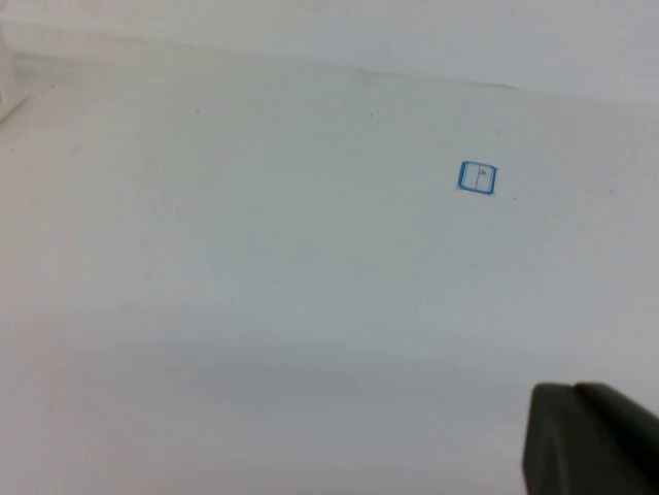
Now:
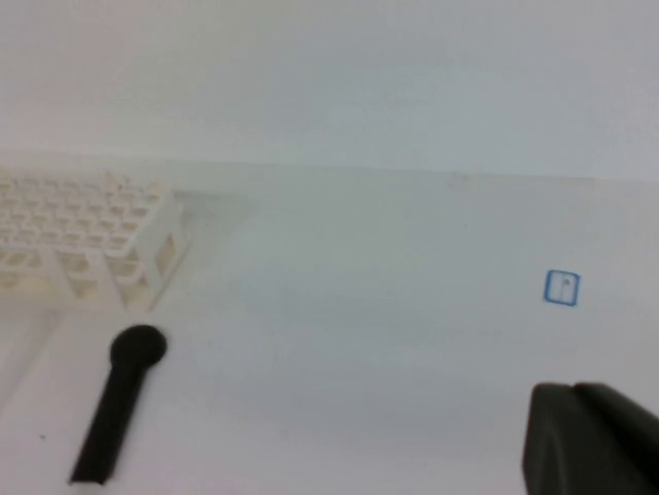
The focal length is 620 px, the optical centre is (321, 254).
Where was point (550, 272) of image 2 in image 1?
[464, 163]
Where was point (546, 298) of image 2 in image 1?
[460, 186]
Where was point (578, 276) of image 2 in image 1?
[495, 168]
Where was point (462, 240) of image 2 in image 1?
[367, 128]
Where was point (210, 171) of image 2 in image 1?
[65, 37]
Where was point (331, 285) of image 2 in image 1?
[207, 158]
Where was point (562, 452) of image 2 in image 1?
on the gripper
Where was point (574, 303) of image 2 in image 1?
[491, 192]
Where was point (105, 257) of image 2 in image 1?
out of view
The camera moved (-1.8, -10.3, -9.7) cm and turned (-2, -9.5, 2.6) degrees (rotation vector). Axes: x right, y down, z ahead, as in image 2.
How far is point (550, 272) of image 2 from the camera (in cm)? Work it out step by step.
Same point in image 1: (464, 163)
Lens distortion: small
Without the rotation = (464, 163) rotated by (2, 9.5, -2.6) degrees = (574, 126)
Parallax in y = 126 - 272 = -146 px
Pixels from centre = 126 - 254 = -128 px
Depth = (focal length * move down - pixels from centre * move ahead) / parallax = (620 * (-10.3) - (-128) * (-9.7)) / (-146) = (-6386 - 1241.6) / (-146) = -7627.6 / (-146) = 52.2 cm
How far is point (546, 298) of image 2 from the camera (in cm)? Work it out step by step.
Same point in image 1: (460, 186)
Lens distortion: small
Without the rotation = (460, 186) rotated by (2, 9.5, -2.6) degrees = (570, 151)
Parallax in y = 151 - 298 = -147 px
Pixels from centre = 151 - 254 = -103 px
Depth = (focal length * move down - pixels from centre * move ahead) / parallax = (620 * (-10.3) - (-103) * (-9.7)) / (-147) = (-6386 - 999.1) / (-147) = -7385.1 / (-147) = 50.2 cm
